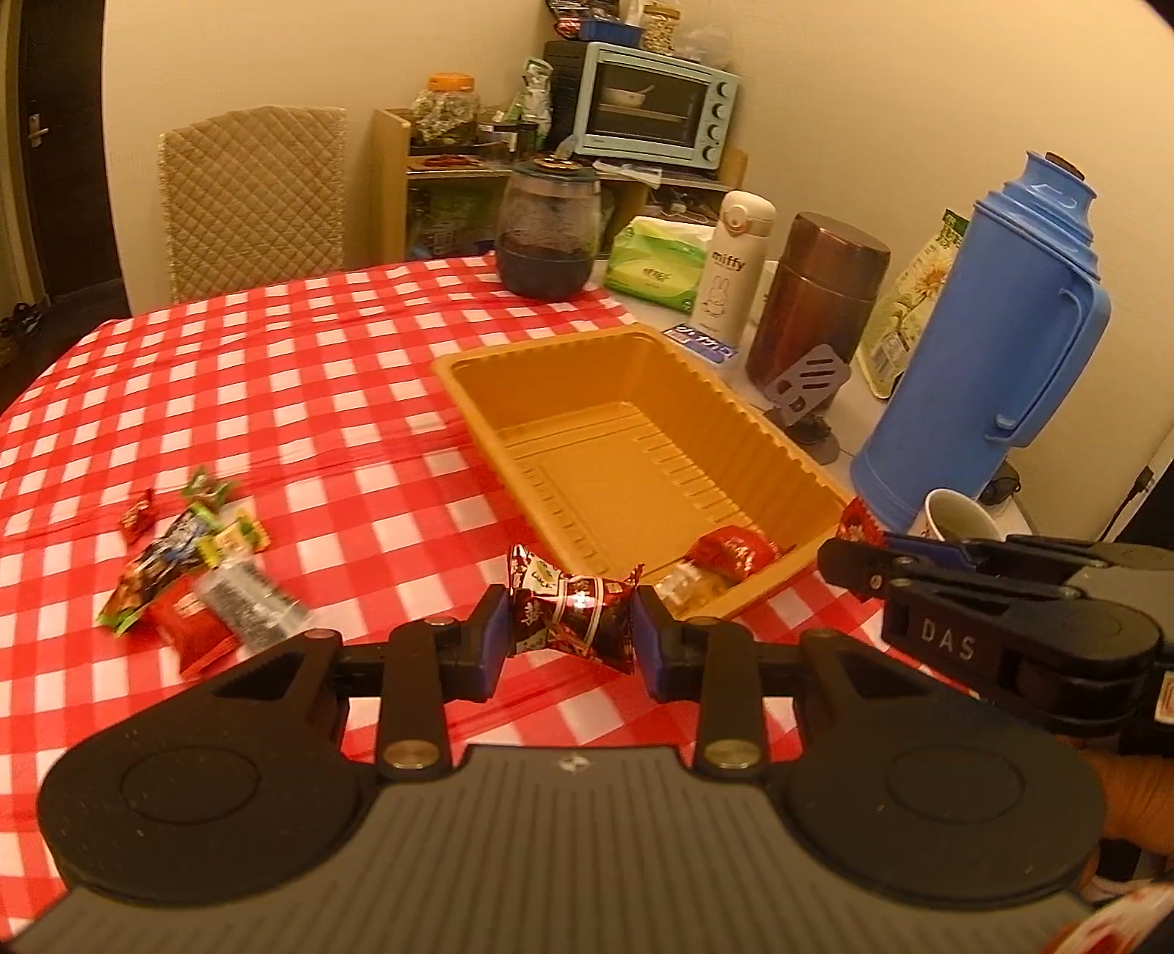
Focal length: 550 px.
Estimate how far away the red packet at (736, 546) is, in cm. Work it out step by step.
Actual size ≈ 3.7 cm
Edges: (720, 577), (746, 528)
Size in the image = sqrt((746 - 720)^2 + (577 - 528)^2) = 55 px
Depth = focal length * actual size / size in the image = 550 * 3.7 / 55 = 37.0 cm
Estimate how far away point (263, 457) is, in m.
0.380
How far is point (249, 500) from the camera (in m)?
0.347
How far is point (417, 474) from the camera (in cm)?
39.6
